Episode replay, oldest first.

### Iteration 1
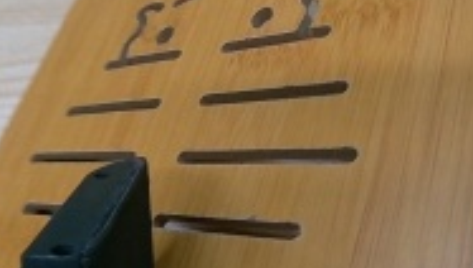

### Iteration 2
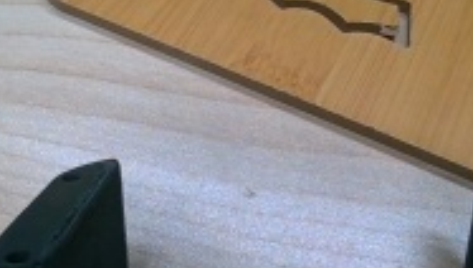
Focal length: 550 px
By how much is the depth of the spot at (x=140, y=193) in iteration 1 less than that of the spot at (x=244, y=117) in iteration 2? 3.4cm
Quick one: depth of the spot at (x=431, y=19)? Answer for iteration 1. 9.6cm
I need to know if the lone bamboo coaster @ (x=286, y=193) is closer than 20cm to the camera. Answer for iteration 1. yes
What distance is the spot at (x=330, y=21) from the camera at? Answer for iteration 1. 11.0cm
